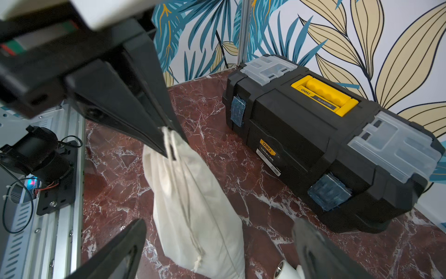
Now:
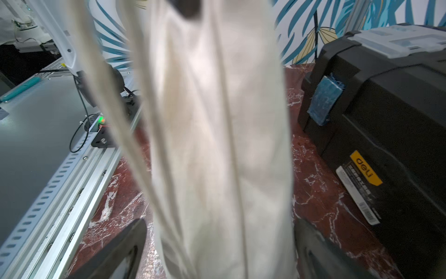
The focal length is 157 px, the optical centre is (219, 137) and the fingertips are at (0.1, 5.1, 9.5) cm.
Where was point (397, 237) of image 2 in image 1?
[288, 177]
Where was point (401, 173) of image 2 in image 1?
[280, 147]
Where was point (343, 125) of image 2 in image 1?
[251, 125]
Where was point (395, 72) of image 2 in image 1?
[265, 95]
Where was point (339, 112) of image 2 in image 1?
[247, 118]
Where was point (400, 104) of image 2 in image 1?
[271, 113]
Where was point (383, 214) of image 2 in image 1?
[281, 169]
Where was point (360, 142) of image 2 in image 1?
[261, 134]
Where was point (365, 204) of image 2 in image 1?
[273, 166]
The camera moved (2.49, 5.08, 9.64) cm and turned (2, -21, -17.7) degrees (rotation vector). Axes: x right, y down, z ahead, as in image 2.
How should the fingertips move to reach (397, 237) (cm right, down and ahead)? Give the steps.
Same point in image 1: (288, 177)
Lens distortion: small
Without the rotation = (288, 177) rotated by (-2, 21, 17.7) degrees = (352, 229)
Parallax in x = 352 - 397 = -45 px
Pixels from centre = 352 - 219 = 133 px
Depth = (focal length · move right - pixels from centre · move ahead) / parallax = (157 · 2.49 - 133 · 9.64) / (-45) = (390.93 - 1282.12) / (-45) = -891.19 / (-45) = 19.8 cm
Right of the camera ≈ 22.5 cm
Down from the camera ≈ 11.8 cm
Offset = (right, down, depth) - fingertips = (22.5, 11.8, 19.8) - (0.1, 5.1, 9.5) = (22.4, 6.7, 10.3) cm
Would the fingertips close on that exact spot? no
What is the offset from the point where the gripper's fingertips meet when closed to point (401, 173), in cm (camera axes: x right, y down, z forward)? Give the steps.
Same point in image 1: (280, 147)
Lens distortion: small
Without the rotation = (280, 147) rotated by (-2, 21, 17.7) degrees = (352, 189)
Parallax in x = 352 - 401 = -49 px
Pixels from centre = 352 - 219 = 133 px
Depth = (focal length · move right - pixels from centre · move ahead) / parallax = (157 · 2.49 - 133 · 9.64) / (-49) = (390.93 - 1282.12) / (-49) = -891.19 / (-49) = 18.2 cm
Right of the camera ≈ 21.2 cm
Down from the camera ≈ 3.9 cm
Offset = (right, down, depth) - fingertips = (21.2, 3.9, 18.2) - (0.1, 5.1, 9.5) = (21.1, -1.2, 8.7) cm
Would the fingertips close on that exact spot? no
